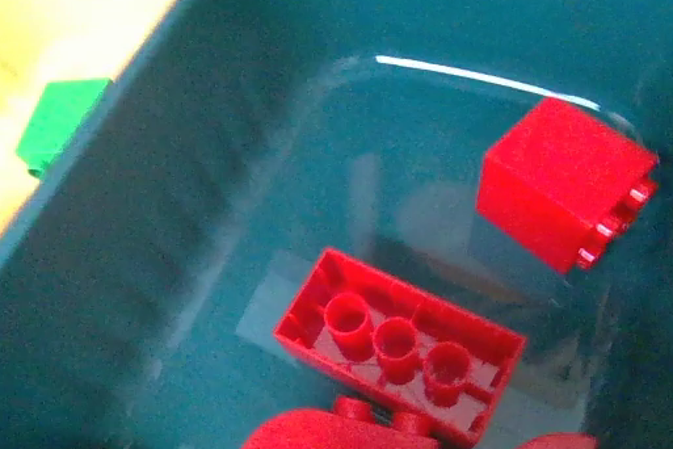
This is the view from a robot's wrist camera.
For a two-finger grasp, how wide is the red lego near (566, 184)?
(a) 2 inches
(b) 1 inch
a
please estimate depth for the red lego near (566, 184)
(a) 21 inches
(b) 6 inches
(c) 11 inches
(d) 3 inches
b
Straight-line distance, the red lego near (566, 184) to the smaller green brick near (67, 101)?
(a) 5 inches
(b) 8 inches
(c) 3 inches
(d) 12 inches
b
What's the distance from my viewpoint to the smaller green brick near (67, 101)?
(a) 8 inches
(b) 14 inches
a
